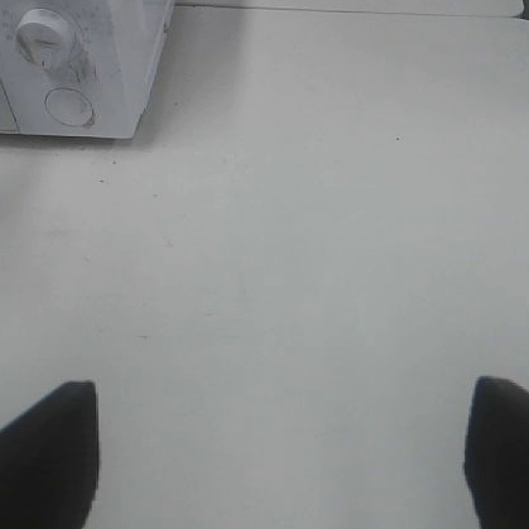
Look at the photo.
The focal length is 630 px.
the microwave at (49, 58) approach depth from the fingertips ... 36.4 centimetres
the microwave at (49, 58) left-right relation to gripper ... left
